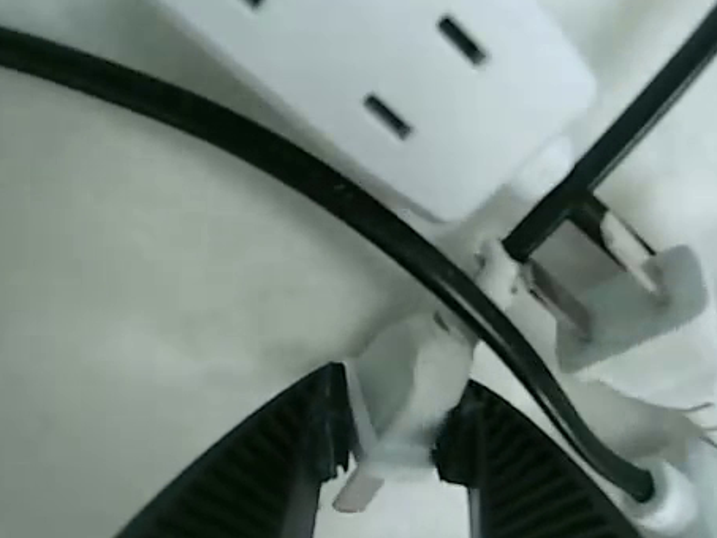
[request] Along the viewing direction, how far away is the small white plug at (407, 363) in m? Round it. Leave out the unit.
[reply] 0.12
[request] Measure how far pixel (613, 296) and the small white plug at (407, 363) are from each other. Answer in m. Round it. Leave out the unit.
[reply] 0.04
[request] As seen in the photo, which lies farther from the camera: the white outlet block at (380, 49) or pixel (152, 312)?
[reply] pixel (152, 312)
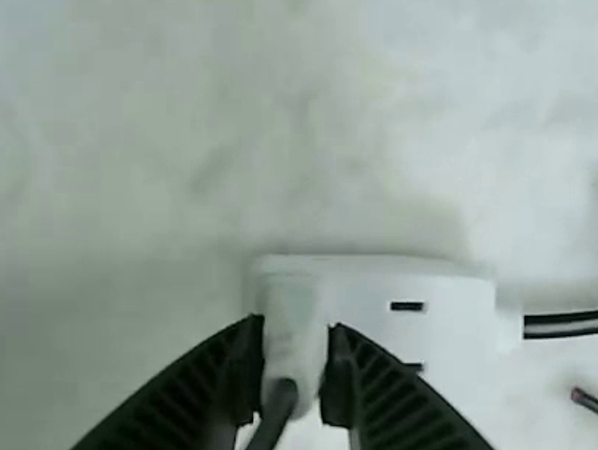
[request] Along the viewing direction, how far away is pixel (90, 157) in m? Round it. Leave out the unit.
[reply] 0.14
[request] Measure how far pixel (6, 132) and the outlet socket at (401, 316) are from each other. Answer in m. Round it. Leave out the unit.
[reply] 0.09
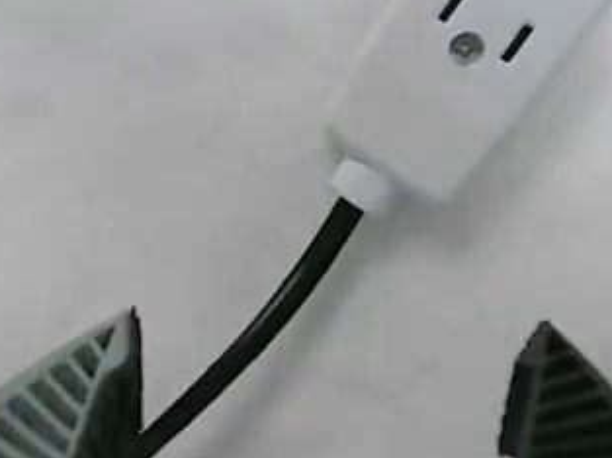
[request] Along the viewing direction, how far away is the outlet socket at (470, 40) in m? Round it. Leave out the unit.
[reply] 0.15
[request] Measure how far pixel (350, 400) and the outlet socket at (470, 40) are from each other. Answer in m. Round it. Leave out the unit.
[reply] 0.07
